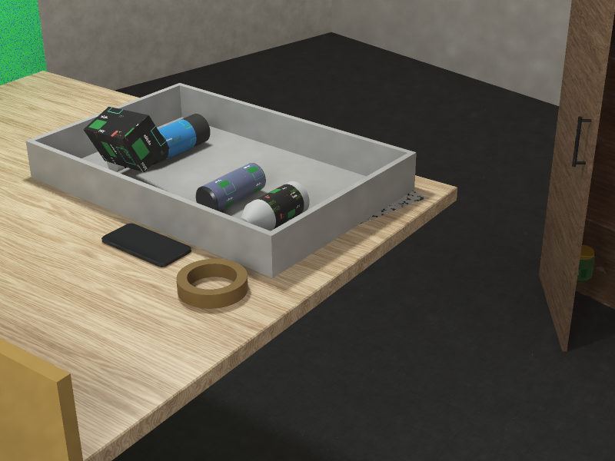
Q1. How far is the can at (231, 187) from where the picture was taken?
A1. 1.73 metres from the camera.

Q2. hey which is further back, pixel (72, 114) or the bottle at (277, 206)
A2. Pixel (72, 114) is more distant.

Q3. If you measured from the camera, how much farther would pixel (182, 155) be than the phone at (146, 244)?
A3. 0.33 metres, approximately.

